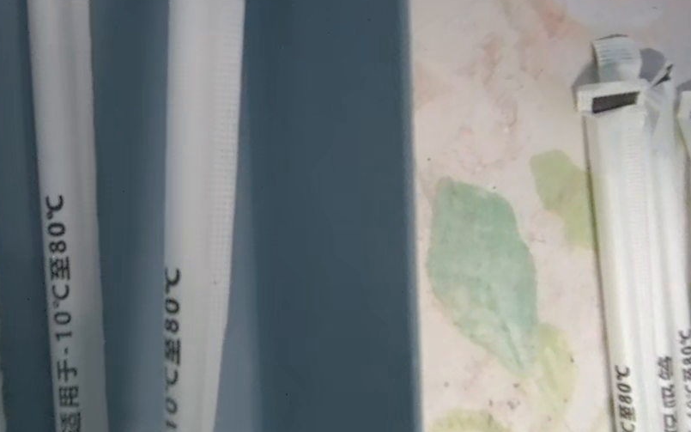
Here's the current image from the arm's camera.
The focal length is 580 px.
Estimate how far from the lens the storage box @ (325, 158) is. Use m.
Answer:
0.105 metres.
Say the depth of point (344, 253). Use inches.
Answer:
4.1 inches.
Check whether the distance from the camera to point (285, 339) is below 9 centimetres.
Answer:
No.
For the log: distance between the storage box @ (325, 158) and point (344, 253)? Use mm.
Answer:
16 millimetres.
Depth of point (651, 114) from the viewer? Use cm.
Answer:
18.4 centimetres.
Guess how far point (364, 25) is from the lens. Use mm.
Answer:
96 millimetres.
